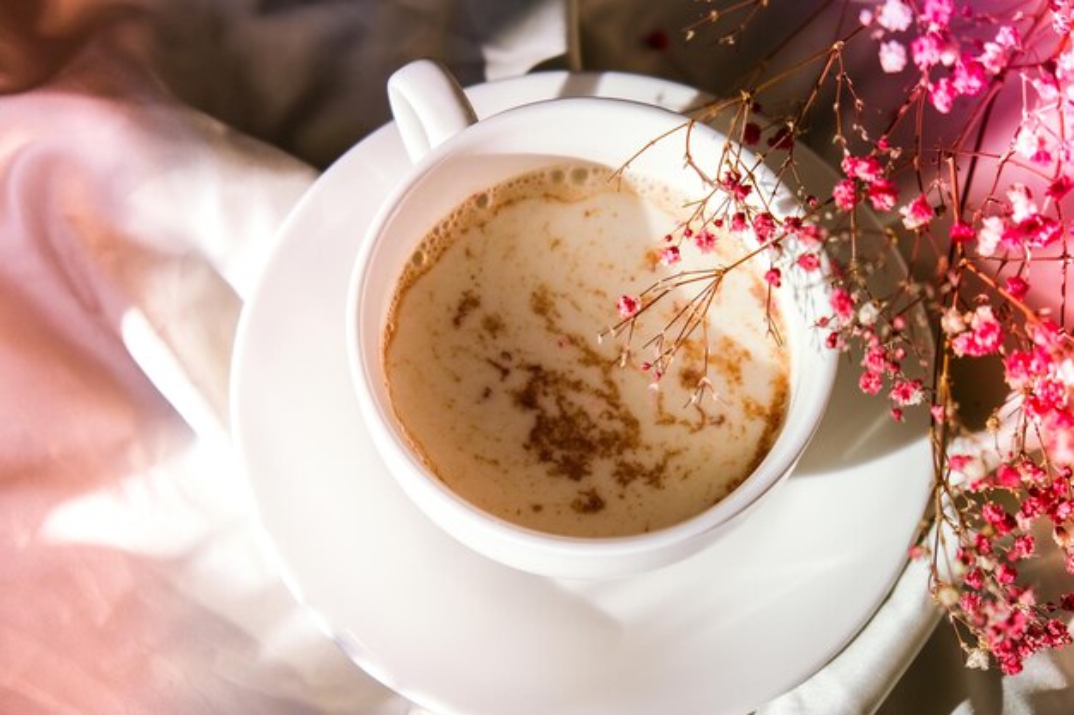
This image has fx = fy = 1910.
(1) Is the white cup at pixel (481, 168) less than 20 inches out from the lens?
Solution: yes
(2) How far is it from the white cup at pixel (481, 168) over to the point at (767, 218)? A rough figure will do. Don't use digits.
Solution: three inches
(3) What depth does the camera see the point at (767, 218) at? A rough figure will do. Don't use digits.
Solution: fifteen inches
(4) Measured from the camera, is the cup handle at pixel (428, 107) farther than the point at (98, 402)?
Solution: no
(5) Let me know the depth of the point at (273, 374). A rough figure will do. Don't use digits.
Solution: sixteen inches
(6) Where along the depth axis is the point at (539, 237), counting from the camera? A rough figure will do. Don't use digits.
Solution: seventeen inches
